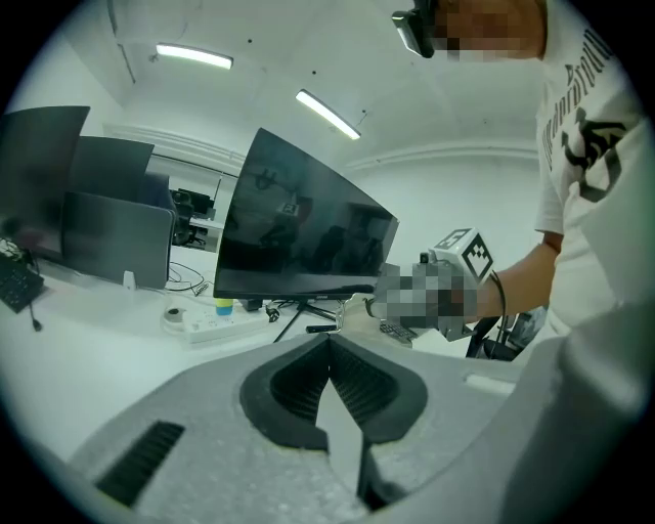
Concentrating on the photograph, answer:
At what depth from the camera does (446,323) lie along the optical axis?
180 mm

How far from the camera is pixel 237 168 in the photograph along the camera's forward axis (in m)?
2.574

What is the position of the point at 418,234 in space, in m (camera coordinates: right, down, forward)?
(1.476, -0.376, 2.282)

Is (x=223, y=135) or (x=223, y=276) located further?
(x=223, y=135)

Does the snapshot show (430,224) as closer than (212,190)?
Yes

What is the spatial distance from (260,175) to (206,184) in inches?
138.46

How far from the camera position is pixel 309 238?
397mm

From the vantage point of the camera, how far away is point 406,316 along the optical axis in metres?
0.181

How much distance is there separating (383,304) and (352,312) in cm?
4.4

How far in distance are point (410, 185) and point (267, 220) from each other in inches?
116.76

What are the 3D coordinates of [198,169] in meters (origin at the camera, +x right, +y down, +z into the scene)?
(-2.617, -1.800, 2.321)

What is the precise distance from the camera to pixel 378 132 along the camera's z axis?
244.7 cm

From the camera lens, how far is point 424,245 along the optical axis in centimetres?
218.2

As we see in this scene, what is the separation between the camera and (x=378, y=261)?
2.069 feet

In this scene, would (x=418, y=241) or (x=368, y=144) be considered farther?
(x=368, y=144)

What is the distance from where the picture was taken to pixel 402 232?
8.208 ft

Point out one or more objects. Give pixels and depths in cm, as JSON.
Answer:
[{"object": "white power strip", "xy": [210, 325], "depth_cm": 29.3}, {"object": "dark monitor", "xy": [307, 236], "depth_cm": 39.1}]

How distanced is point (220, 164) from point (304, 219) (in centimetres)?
337.6
